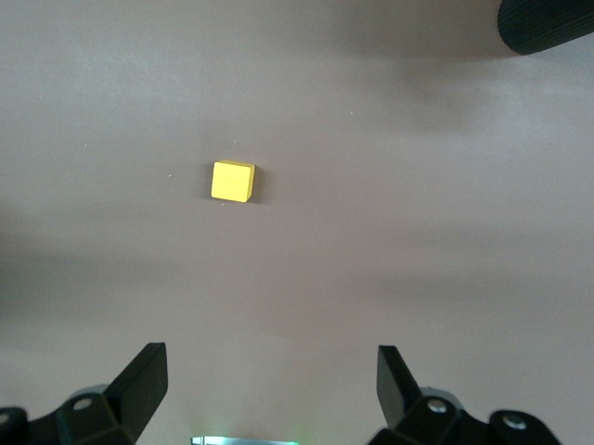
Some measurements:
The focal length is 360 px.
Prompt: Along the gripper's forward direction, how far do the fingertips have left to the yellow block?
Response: 339 mm

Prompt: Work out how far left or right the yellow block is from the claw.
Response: 77 mm left

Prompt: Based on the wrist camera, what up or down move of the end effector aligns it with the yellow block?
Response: 86 mm up

